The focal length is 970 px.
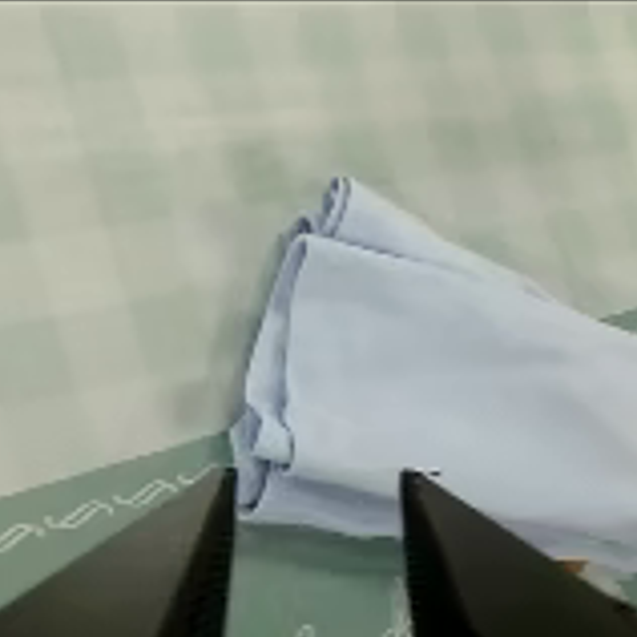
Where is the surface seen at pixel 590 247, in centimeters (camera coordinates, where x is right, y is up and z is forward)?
(19.1, 5.0, 68.1)

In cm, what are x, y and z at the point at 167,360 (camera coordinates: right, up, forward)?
(-7.7, -2.2, 49.4)

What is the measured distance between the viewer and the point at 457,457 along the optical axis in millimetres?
522

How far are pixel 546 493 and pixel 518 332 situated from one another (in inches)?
3.64

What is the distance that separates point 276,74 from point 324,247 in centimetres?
11.8

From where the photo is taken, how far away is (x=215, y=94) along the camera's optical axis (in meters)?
0.545

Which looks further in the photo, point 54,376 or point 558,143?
point 558,143

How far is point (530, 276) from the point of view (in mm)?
644

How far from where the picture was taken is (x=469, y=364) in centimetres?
54.1

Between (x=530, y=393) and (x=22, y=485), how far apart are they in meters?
0.280

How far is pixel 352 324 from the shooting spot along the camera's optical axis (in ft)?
1.713

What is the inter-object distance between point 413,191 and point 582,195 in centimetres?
15.3

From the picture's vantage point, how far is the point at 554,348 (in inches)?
21.94

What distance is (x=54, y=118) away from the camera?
1.614 feet

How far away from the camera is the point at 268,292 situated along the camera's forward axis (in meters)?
0.534

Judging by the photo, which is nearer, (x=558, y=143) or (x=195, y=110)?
(x=195, y=110)

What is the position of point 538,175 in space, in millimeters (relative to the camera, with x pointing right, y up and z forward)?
(151, 99, 669)

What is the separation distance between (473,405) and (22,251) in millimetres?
252

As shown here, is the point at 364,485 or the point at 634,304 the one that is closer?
the point at 364,485

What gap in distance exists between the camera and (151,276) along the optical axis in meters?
0.500
